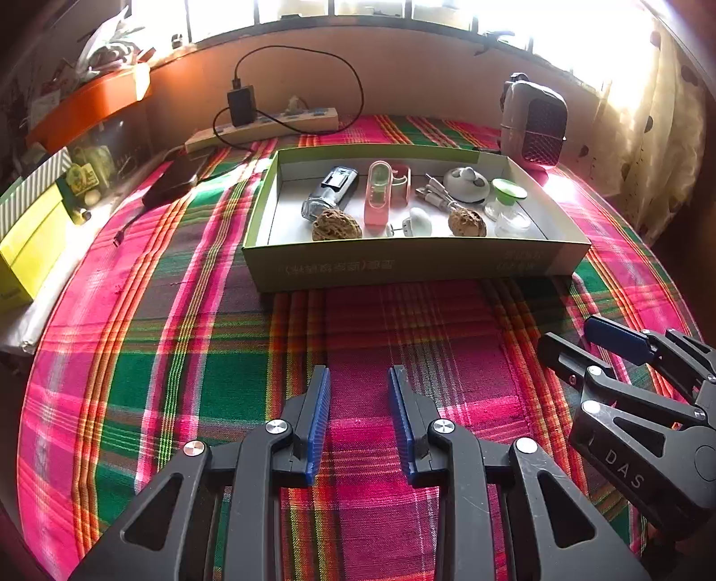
- Camera distance of the spot at pixel 352,476? (Unit: cm) Answer in JSON.
- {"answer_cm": 10.1}
- What is the direct line distance between the spot at pixel 259,82 and the spot at pixel 410,329? (Unit: cm) Answer in JSON.
- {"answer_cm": 52.8}
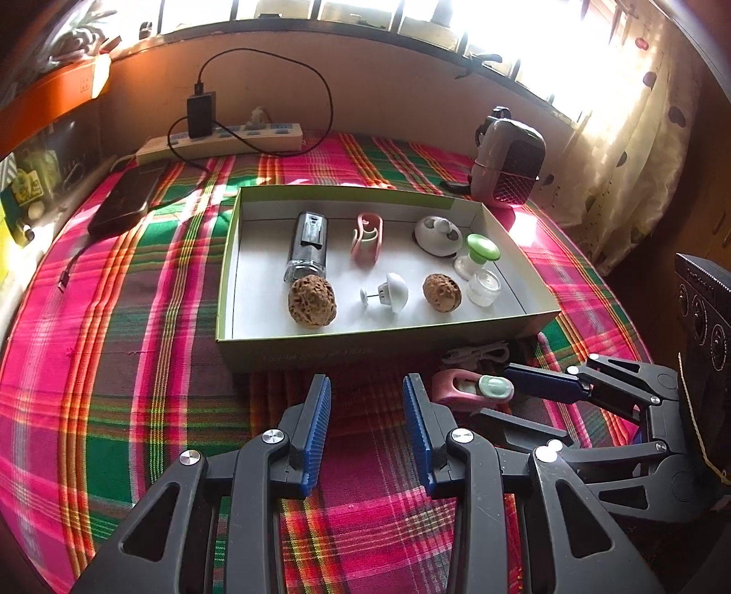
- Camera distance of the spot at pixel 515,281? (Unit: cm) Answer in JSON.
- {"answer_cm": 23.7}
- What is the direct line distance between the spot at pixel 412,151 and the spot at pixel 405,432? (Unit: cm) Answer in JSON.
- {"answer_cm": 46.9}
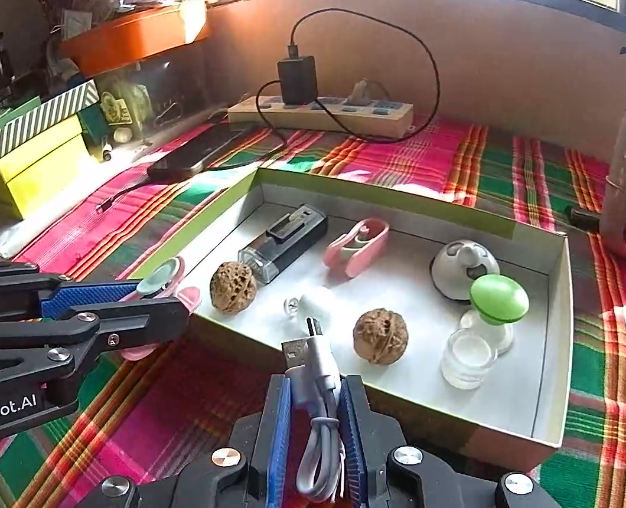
- Camera distance of the spot at pixel 3,370? (Unit: cm) Answer in JSON.
- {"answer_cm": 6.4}
- What is the direct line distance between the spot at pixel 3,370 and the spot at pixel 545,218? (Unit: cm) Answer in JSON.
- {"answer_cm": 36.0}
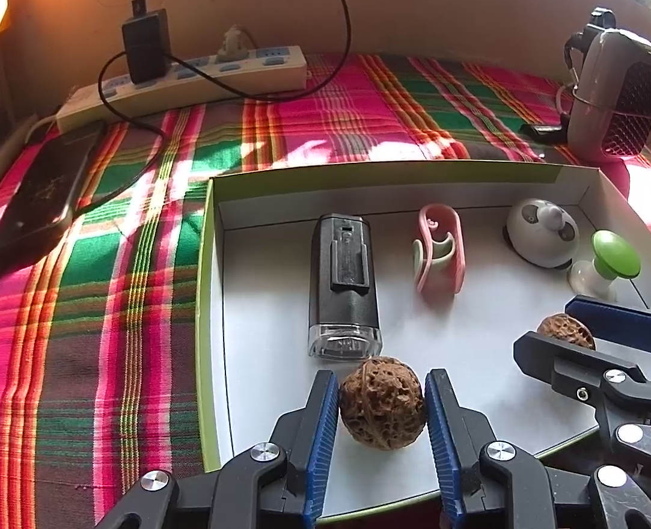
- Camera distance of the spot at pixel 641,62? (Unit: cm) Answer in JSON.
- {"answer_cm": 18.6}
- What is the direct line distance between the spot at pixel 61,272 and the spot at pixel 251,109? (Unit: cm) Answer in JSON.
- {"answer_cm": 19.8}
